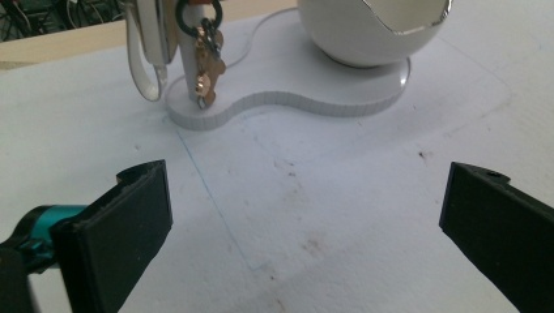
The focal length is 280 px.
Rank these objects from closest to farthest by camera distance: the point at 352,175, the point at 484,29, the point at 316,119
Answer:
the point at 352,175, the point at 316,119, the point at 484,29

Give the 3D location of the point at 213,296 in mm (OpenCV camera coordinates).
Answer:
(-37, 83, 166)

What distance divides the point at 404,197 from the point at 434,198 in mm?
24

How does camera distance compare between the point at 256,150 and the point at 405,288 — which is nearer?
the point at 405,288

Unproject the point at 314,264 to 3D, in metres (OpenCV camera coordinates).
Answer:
(0.024, 0.069, 0.182)

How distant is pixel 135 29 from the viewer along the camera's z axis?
17.7 cm

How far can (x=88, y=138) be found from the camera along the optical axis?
0.725ft

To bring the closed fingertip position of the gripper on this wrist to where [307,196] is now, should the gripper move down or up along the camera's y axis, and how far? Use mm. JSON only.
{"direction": "down", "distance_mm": 22}

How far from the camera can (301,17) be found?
0.258 meters

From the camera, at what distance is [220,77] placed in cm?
25.7

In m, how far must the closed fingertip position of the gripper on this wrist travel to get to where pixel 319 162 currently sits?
0.116

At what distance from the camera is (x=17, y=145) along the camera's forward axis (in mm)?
213

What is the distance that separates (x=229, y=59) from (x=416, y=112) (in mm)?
191

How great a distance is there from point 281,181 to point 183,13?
128 millimetres

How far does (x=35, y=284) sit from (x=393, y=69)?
326 mm

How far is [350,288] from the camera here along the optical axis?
175 millimetres

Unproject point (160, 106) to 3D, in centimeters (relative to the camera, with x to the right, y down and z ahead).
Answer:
(-10.2, -4.4, 24.6)

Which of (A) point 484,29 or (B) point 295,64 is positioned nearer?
(B) point 295,64

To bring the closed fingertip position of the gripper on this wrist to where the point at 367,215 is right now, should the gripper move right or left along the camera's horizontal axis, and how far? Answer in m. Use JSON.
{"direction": "right", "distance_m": 0.056}

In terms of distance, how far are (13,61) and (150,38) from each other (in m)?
0.225

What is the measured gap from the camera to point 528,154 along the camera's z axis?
0.828ft

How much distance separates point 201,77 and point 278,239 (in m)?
0.124

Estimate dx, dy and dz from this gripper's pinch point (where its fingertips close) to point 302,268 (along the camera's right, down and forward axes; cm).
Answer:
(0.6, 6.3, 6.6)

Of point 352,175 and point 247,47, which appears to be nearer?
point 352,175

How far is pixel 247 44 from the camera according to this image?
29.5cm

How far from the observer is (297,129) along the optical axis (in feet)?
0.801

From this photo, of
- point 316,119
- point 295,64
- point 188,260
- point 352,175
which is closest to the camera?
point 188,260
